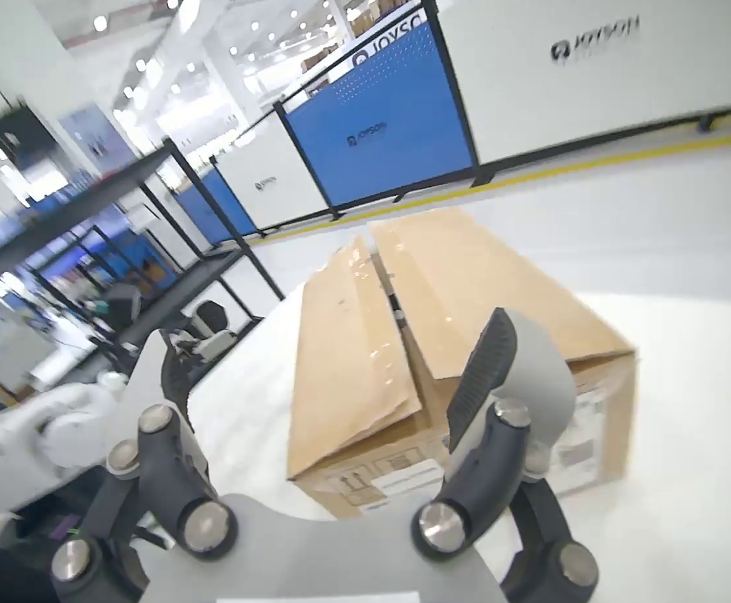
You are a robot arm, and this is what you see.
Q: Estimate the distance that separates the surface at (336, 434) and the surface at (392, 179). Round it.
A: 9 feet.
Q: From the camera's viewpoint, is the surface at (382, 174) closer in than the surface at (620, 255)?
A: No.
Q: Tell me how far into the scene the surface at (540, 27) sits, measured from the camera. Round it.
A: 5 feet.
Q: how about the surface at (582, 403), is it farther than 0.53 feet from the camera
A: Yes.
Q: Tell me the distance between the surface at (540, 27) and the surface at (582, 403). Round it.
A: 7 feet.
Q: Which sits in front relative to the camera, the surface at (519, 294) or the surface at (392, 179)?
A: The surface at (519, 294).
Q: Using depth, how far is the surface at (620, 255) from the surface at (519, 294)? Round it.
A: 4 feet.
